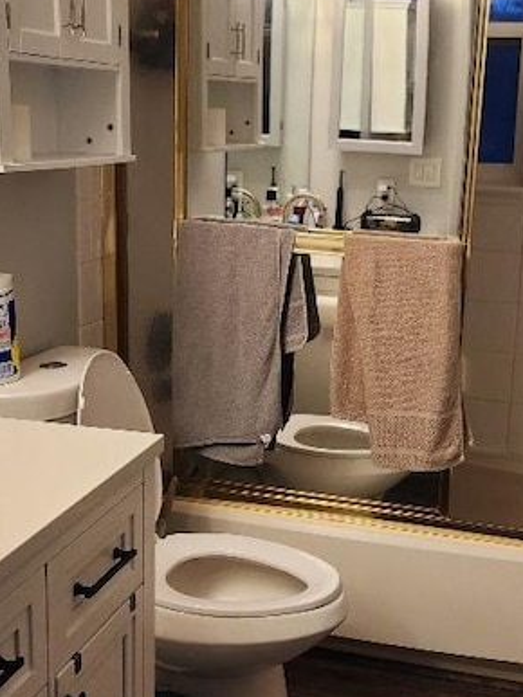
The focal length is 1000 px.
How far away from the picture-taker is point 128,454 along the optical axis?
4.88 ft

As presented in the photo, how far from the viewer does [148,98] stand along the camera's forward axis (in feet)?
8.87

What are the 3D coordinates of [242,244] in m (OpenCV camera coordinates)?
(-0.05, -0.26, 2.53)

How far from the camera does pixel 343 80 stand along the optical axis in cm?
252

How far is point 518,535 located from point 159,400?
1.06 metres

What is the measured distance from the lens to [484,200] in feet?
10.1

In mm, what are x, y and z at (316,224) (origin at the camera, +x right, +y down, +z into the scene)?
(141, -317, 2547)

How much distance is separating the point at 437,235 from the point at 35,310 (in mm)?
963

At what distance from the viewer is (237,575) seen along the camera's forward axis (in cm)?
224

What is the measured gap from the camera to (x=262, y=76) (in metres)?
2.57

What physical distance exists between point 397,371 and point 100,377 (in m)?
0.75

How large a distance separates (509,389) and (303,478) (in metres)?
0.87

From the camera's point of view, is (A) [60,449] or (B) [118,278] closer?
(A) [60,449]

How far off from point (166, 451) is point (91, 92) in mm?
1095

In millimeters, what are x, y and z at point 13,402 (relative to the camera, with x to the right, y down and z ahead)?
(-460, 100, 1899)

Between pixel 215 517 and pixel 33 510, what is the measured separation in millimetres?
1418

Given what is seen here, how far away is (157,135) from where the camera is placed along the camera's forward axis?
2748mm

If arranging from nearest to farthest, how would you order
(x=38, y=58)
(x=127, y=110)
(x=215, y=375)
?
(x=38, y=58), (x=127, y=110), (x=215, y=375)

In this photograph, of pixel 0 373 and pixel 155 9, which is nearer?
pixel 0 373

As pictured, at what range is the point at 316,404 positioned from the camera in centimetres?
264

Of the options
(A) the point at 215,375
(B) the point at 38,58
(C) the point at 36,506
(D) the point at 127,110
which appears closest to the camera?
(C) the point at 36,506

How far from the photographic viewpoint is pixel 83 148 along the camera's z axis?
2.22 metres

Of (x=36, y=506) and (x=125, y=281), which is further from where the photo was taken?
(x=125, y=281)
